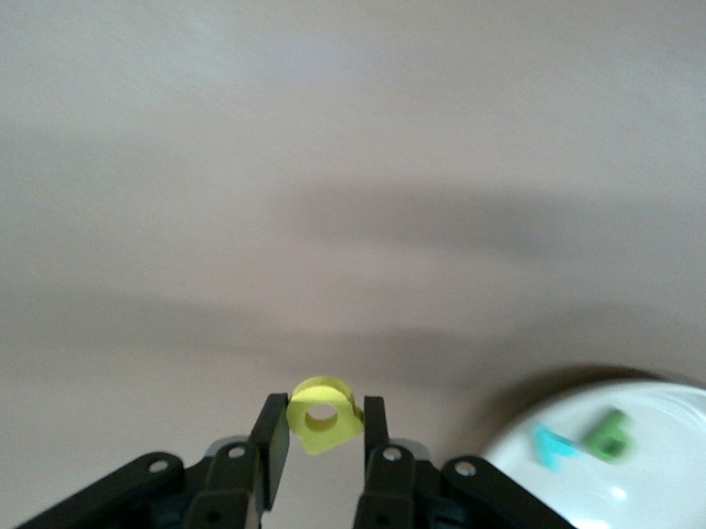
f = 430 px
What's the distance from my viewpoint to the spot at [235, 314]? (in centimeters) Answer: Somewhere near 24.5 centimeters.
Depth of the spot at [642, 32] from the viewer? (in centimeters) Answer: About 20.2 centimeters.
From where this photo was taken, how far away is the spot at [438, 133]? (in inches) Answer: Close to 8.5 inches.
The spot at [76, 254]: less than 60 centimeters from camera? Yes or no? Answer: Yes.
